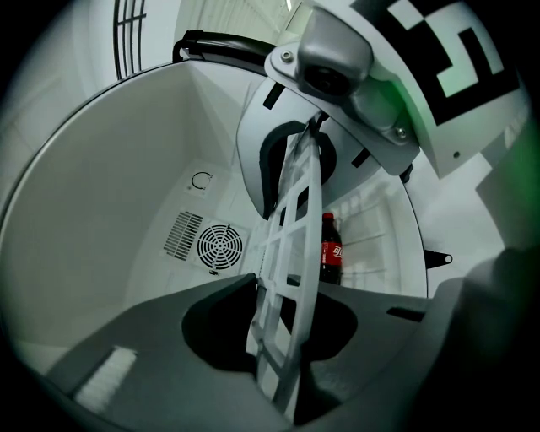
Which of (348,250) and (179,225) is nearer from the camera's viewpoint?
(179,225)

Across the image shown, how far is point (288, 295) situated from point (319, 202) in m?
0.058

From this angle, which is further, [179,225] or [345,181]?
[179,225]

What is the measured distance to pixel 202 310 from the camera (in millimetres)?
43

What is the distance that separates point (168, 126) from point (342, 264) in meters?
0.400

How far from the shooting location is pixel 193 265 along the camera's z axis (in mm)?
194

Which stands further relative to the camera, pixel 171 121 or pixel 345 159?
pixel 171 121

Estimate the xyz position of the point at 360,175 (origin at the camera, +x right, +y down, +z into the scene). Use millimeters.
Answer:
(62, -27, 73)

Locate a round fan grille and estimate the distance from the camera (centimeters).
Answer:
(218, 246), 21.3 centimeters

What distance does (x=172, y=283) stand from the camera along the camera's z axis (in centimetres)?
16.9

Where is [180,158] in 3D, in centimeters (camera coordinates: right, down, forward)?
(-18.0, -11.6, 21.5)

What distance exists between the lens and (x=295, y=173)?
11.8 centimetres

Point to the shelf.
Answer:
(292, 245)

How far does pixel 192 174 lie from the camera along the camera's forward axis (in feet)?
0.831

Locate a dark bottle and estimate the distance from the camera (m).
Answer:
(331, 250), 0.234 m

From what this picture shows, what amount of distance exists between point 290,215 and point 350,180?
51 mm

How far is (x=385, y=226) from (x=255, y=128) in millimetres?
249

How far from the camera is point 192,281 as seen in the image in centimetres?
18.3

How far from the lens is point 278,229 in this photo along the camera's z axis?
0.387 feet

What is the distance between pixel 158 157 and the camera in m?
0.152
